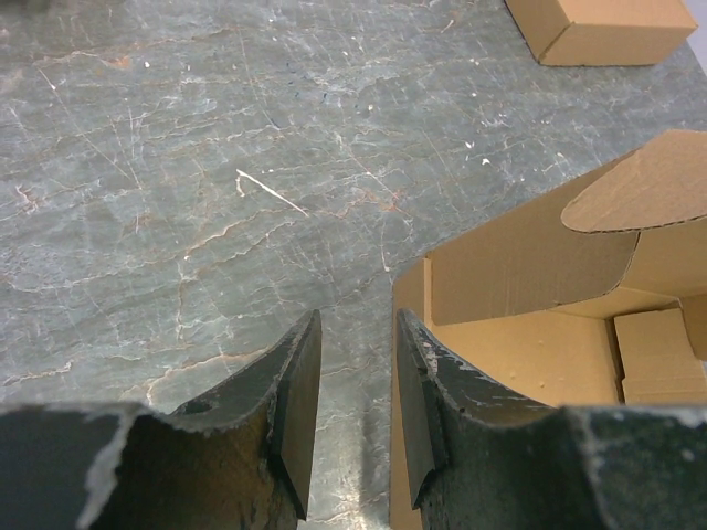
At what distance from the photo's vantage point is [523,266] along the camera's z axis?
0.214 m

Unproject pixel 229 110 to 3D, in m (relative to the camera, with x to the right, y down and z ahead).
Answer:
(-0.113, -0.133, 0.372)

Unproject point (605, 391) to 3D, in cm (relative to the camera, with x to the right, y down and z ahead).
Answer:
(22.5, 11.7, 39.1)

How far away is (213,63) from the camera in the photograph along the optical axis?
1.261 feet

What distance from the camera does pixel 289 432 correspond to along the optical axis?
8.1 cm

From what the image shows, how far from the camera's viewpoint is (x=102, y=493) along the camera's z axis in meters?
0.031

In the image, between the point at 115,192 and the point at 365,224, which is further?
the point at 365,224

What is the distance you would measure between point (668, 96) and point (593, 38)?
19.4 centimetres

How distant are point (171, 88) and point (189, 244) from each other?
0.472ft

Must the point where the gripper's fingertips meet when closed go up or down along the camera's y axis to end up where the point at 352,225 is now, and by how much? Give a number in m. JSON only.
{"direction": "up", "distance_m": 0.052}

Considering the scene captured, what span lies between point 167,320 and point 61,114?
181 mm

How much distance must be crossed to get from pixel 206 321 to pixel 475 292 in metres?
0.186

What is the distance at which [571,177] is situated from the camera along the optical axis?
1.608 feet

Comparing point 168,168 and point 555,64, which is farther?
point 555,64

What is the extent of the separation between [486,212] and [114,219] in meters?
0.325

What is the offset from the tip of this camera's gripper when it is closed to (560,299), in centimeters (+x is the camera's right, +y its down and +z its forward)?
(9.2, -0.3, 4.4)

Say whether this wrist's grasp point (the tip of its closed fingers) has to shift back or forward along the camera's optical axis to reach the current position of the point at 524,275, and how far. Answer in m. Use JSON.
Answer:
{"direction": "forward", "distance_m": 0.063}

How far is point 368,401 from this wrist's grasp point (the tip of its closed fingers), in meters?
0.191

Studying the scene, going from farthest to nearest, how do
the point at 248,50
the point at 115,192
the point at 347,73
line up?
1. the point at 347,73
2. the point at 248,50
3. the point at 115,192

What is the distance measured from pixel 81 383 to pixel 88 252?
0.291ft

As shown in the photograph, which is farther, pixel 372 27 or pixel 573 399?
pixel 372 27

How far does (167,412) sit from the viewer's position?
0.276 meters

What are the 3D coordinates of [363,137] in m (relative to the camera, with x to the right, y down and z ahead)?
(0.004, -0.121, 0.410)

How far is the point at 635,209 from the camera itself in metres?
0.141

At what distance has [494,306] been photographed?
22.9cm

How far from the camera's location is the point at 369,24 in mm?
470

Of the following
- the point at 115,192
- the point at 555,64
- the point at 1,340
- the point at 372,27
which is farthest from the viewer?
the point at 555,64
